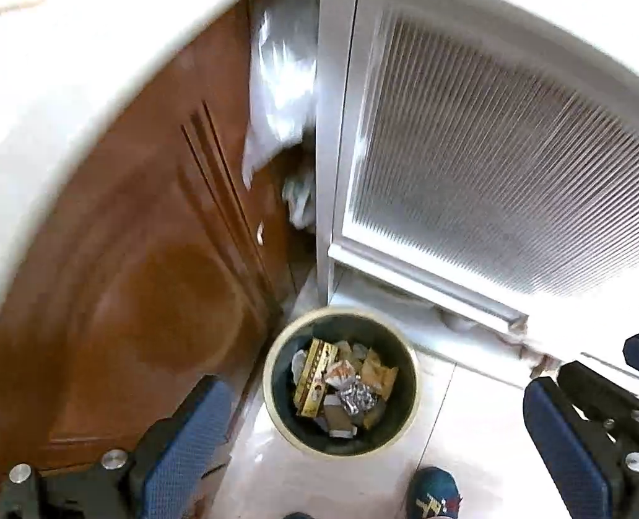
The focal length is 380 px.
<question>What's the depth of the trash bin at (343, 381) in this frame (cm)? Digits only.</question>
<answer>64.6</answer>
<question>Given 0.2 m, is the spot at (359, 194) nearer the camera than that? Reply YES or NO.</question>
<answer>NO</answer>
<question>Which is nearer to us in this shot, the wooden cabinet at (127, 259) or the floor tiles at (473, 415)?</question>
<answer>wooden cabinet</answer>
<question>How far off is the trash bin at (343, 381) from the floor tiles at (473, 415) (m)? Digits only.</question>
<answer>0.322</answer>
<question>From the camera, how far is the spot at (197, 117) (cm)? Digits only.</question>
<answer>19.2</answer>
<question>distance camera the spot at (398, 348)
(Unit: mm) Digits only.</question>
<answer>581</answer>
